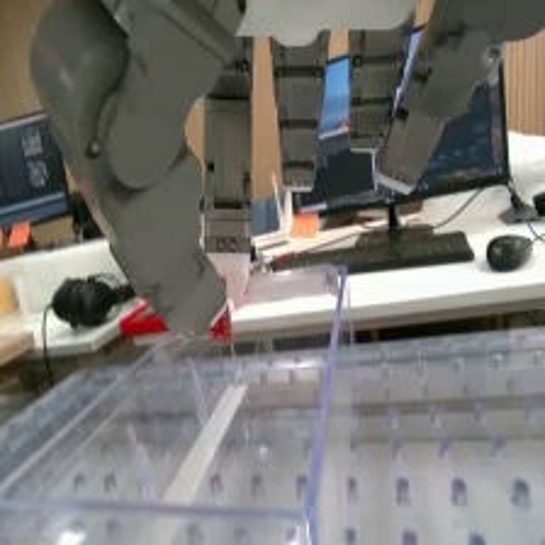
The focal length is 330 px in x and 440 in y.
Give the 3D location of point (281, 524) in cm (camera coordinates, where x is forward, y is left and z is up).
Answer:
(7.4, -0.1, -4.3)

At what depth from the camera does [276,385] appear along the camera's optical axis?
0.258m

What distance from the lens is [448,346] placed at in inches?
10.22

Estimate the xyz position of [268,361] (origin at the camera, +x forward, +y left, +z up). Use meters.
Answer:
(0.285, 0.006, -0.058)

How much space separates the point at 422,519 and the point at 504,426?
0.073 meters

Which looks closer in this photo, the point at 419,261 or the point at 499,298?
the point at 499,298

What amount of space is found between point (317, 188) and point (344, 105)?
0.599ft

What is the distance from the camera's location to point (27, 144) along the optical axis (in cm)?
131.8

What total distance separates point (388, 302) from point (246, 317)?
13.48 inches

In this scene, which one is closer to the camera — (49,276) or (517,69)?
(49,276)

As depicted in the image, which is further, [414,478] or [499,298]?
[499,298]

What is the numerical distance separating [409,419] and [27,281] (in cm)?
128.8

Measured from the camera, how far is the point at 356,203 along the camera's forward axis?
0.914 metres

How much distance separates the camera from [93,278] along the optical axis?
800 millimetres

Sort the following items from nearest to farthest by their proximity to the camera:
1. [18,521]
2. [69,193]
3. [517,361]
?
[18,521], [517,361], [69,193]

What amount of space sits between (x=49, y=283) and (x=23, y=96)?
9.079 feet

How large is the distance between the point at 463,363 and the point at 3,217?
167.1 cm

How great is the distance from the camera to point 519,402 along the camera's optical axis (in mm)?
193

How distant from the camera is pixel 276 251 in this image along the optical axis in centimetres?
114.2

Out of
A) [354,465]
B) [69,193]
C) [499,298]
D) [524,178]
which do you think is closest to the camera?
[354,465]

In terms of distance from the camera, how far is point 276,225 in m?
2.308

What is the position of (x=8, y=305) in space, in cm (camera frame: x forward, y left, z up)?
(120.4, 97.5, -9.3)

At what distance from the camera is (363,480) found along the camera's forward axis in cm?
16.6
